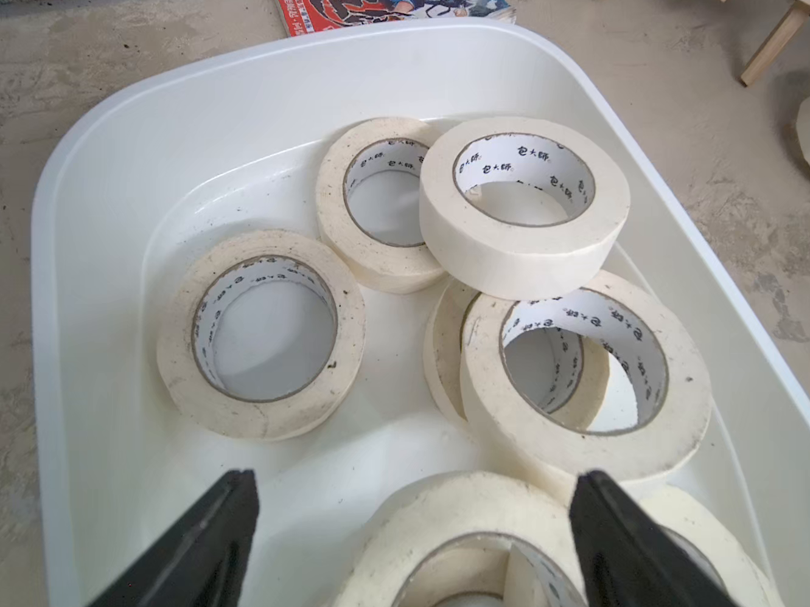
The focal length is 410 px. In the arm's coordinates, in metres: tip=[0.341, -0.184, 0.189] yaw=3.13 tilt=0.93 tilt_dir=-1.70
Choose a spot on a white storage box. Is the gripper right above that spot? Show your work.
White storage box: pixel (43, 284)
Spot straight below the gripper: (380, 478)
Error right in the image ≈ -0.150 m
Error up in the image ≈ 0.070 m
Image right, in the arm's axes = (cos(yaw), sin(yaw)) = (cos(3.13), sin(3.13)) = (-1.000, 0.012)
Image up, in the arm's axes = (-sin(yaw), cos(yaw)) = (-0.012, -1.000)
Move = error right × image right + error up × image up = -0.150 × (-1.000, 0.012) + 0.070 × (-0.012, -1.000) = (0.149, -0.072) m
New position = tip + move = (0.341, -0.184) + (0.149, -0.072) = (0.490, -0.256) m
Length of the move = √(0.149² + (-0.072)²) = 0.165 m
Lined up (within 0.02 m)? 0.165 ≥ 0.02, so no
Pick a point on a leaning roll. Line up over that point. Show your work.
Leaning roll: pixel (462, 512)
Spot straight below the gripper: (380, 478)
Error right in the image ≈ 0.024 m
Error up in the image ≈ -0.010 m
Image right, in the arm's axes = (cos(yaw), sin(yaw)) = (cos(3.13), sin(3.13)) = (-1.000, 0.012)
Image up, in the arm's axes = (-sin(yaw), cos(yaw)) = (-0.012, -1.000)
Move = error right × image right + error up × image up = 0.024 × (-1.000, 0.012) + (-0.010) × (-0.012, -1.000) = (-0.024, 0.010) m
New position = tip + move = (0.341, -0.184) + (-0.024, 0.010) = (0.317, -0.174) m
Length of the move = √((-0.024)² + 0.010²) = 0.026 m
Already lined up (within 0.02 m)? 0.026 ≥ 0.02, so no
